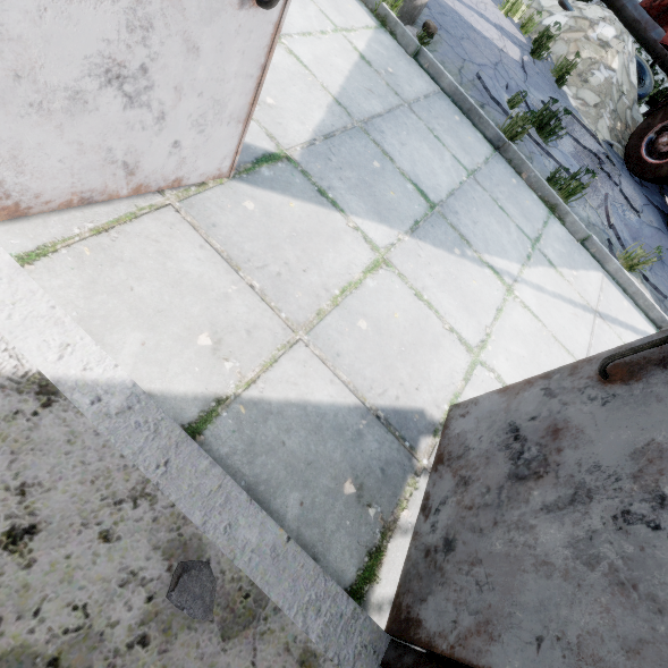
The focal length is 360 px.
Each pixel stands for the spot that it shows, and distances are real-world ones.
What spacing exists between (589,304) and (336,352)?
335 centimetres

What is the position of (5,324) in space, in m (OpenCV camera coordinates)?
(-1.18, -0.03, 1.27)

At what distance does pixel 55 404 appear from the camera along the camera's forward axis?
49.0 inches

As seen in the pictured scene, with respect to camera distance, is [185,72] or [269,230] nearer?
[185,72]

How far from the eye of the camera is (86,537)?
3.73ft

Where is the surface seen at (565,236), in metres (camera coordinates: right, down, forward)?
(2.77, -1.16, 4.45)

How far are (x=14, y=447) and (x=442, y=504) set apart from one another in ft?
5.52

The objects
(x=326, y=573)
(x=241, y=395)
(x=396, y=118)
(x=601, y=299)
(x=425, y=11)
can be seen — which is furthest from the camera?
(x=425, y=11)

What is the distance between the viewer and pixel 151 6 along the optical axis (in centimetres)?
114

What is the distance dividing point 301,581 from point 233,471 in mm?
504

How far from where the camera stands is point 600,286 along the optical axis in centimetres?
433

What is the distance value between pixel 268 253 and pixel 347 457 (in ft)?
4.02

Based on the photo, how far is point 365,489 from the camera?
5.88 ft

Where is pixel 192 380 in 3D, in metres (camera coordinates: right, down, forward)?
(-0.64, 0.21, 1.61)

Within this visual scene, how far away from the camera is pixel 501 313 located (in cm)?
307

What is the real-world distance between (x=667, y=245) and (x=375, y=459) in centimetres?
664

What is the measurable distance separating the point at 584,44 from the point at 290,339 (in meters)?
10.1

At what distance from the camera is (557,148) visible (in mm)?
5766

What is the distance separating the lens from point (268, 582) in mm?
1329

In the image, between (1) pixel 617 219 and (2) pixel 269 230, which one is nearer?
(2) pixel 269 230

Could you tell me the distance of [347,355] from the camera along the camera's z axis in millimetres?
2092

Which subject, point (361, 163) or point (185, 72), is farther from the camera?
point (361, 163)

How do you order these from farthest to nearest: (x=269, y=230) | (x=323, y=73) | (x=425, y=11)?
(x=425, y=11) → (x=323, y=73) → (x=269, y=230)
